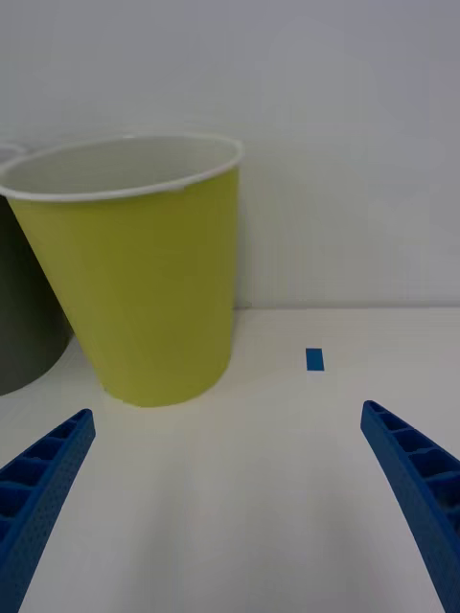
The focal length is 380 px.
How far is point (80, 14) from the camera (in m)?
0.35
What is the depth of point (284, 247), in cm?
46.9
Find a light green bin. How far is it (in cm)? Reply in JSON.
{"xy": [143, 267], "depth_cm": 27.8}
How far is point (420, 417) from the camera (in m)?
0.35
